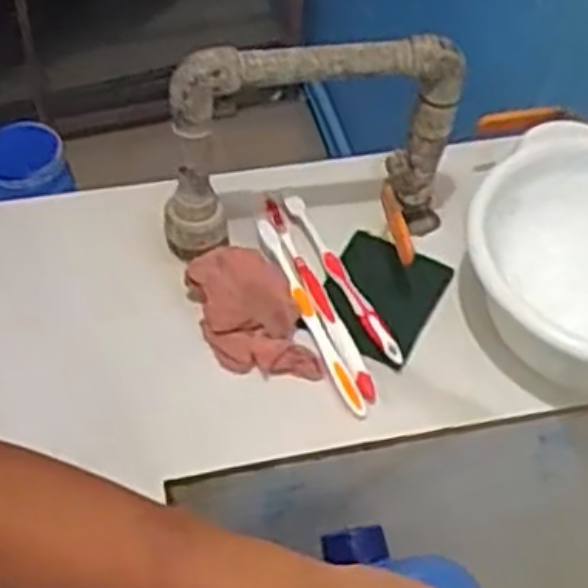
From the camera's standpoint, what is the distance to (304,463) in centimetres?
62.9

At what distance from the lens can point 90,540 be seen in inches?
17.65

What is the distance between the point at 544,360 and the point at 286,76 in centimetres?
26.1

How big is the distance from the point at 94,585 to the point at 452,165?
18.78 inches

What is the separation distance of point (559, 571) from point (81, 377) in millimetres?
446

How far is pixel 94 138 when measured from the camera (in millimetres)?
2076

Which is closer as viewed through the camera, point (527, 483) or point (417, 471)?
point (417, 471)

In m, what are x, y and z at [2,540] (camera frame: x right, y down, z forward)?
(-0.133, 0.113, 0.434)

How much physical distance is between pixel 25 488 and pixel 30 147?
113.6 cm

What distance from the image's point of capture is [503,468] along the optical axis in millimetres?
720

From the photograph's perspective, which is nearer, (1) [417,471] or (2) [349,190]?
(1) [417,471]

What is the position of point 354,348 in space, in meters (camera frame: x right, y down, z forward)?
(0.042, 0.038, 0.673)

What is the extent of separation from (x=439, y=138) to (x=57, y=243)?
304 millimetres

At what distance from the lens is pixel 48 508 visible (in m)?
0.445

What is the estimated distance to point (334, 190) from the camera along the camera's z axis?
78.7cm

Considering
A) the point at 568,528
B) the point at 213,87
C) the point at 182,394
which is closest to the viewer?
the point at 213,87

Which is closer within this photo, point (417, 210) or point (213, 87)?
point (213, 87)

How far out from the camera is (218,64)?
1.989 feet

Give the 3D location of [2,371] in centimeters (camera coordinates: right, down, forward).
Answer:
(-22.7, 6.0, 74.4)

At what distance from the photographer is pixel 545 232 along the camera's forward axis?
67.7cm

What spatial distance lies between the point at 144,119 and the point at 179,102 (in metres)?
1.482

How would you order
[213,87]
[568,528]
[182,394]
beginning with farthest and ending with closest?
[568,528]
[182,394]
[213,87]

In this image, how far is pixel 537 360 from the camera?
0.676 metres
